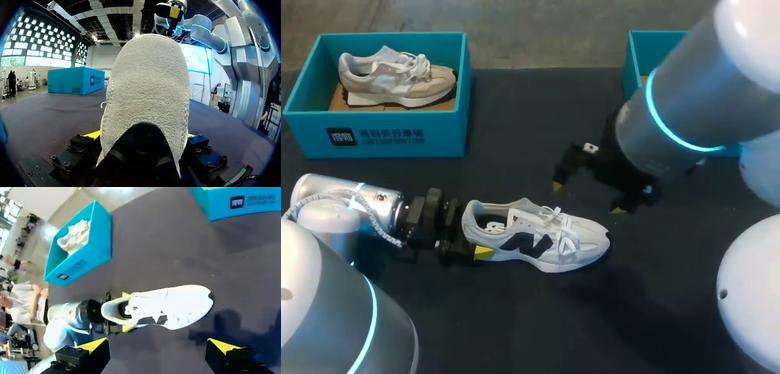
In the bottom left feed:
the shoe at pixel column 165, row 309_width:
3.7 inches
distance camera to the shoe at pixel column 165, row 309:
12.3 inches
